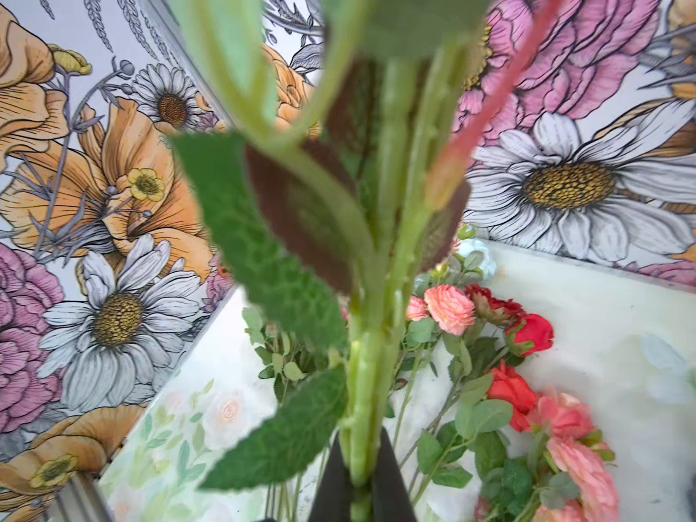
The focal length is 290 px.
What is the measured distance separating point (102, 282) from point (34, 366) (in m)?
0.155

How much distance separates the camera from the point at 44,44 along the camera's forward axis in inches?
17.09

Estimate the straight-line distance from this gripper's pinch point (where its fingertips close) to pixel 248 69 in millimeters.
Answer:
98

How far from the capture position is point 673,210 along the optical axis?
1.127 feet

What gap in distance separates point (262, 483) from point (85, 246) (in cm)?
60.8

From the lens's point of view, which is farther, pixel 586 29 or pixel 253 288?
pixel 586 29

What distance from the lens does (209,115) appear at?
2.043ft

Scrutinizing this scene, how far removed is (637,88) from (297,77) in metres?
0.442

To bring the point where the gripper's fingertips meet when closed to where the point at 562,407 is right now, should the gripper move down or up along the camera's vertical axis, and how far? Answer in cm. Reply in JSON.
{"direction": "down", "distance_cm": 10.5}

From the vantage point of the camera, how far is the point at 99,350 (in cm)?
55.5

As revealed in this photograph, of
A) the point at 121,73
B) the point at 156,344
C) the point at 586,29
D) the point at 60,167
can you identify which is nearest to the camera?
the point at 586,29

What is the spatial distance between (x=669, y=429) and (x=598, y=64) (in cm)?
38.7

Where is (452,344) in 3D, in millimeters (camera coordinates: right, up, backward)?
(155, -115, -420)

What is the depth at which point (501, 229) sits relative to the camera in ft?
1.711

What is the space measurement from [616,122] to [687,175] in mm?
98

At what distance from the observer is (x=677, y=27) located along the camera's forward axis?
241 millimetres

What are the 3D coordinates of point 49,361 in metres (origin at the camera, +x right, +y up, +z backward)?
(-0.503, -0.158, -0.505)

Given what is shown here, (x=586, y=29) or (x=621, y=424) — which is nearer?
(x=586, y=29)

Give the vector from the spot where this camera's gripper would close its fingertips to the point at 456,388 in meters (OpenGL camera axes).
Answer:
(0.148, -0.112, -0.303)

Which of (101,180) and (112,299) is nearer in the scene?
(101,180)

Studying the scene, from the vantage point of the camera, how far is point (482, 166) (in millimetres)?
446

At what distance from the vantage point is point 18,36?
416mm

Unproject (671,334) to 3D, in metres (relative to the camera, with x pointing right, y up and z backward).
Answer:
(0.428, -0.091, -0.365)

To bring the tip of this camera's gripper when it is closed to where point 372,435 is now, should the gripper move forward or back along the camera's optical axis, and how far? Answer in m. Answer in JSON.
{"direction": "back", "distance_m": 0.020}

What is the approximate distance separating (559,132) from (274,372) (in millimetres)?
524

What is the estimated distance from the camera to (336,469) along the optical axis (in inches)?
2.80

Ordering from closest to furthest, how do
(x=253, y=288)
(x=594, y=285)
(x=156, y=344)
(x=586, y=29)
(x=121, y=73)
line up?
(x=253, y=288) → (x=586, y=29) → (x=594, y=285) → (x=121, y=73) → (x=156, y=344)
